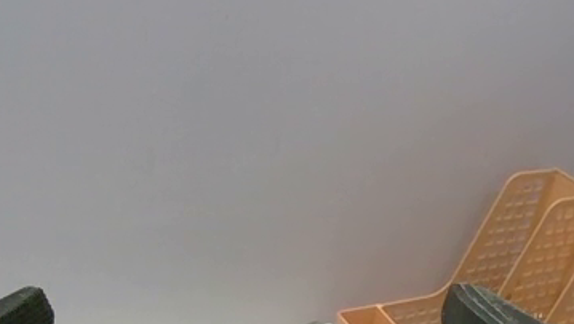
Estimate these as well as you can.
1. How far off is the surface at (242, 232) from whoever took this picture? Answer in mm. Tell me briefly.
In camera coordinates, the surface at (242, 232) has a depth of 842 mm.
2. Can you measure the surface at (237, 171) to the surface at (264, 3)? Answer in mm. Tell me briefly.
From the surface at (237, 171) to the surface at (264, 3) it is 192 mm.
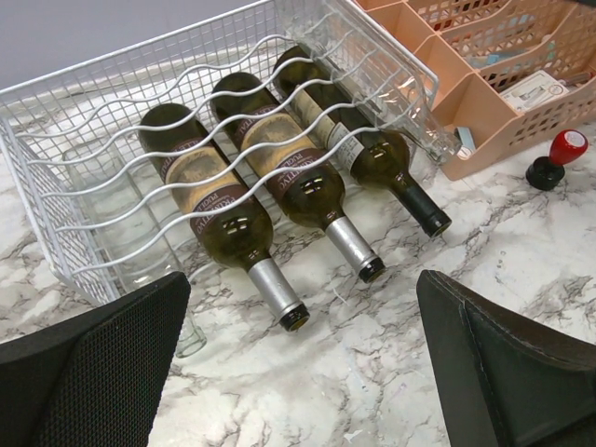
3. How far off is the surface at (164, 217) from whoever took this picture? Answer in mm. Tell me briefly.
In camera coordinates, the surface at (164, 217) has a depth of 481 mm.
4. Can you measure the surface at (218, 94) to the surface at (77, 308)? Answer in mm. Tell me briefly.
From the surface at (218, 94) to the surface at (77, 308) it is 271 mm.
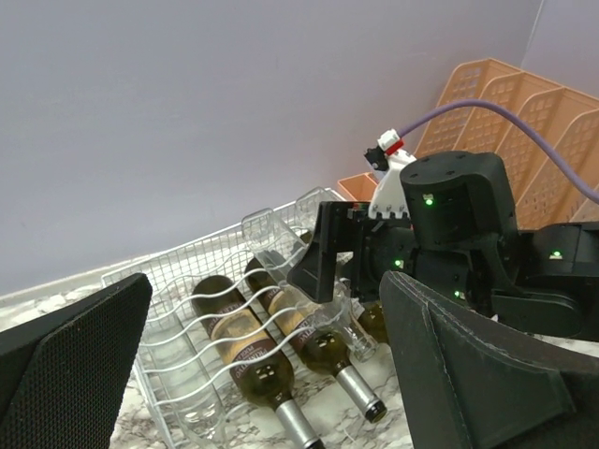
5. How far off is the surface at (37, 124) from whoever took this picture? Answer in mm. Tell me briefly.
In camera coordinates, the surface at (37, 124) has a depth of 557 mm.
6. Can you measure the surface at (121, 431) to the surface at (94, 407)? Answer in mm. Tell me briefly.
From the surface at (121, 431) to the surface at (94, 407) it is 494 mm.
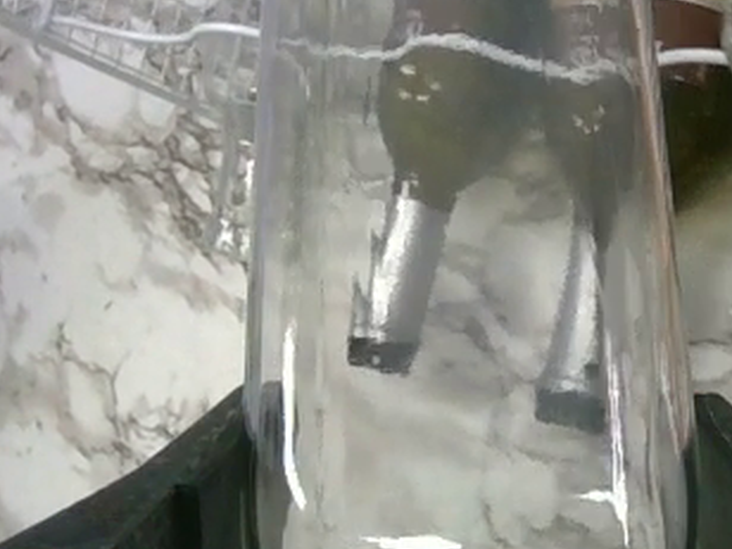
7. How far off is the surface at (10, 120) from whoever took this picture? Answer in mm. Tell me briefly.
In camera coordinates, the surface at (10, 120) has a depth of 650 mm.
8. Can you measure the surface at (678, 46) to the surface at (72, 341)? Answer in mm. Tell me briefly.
From the surface at (678, 46) to the surface at (72, 341) it is 375 mm.
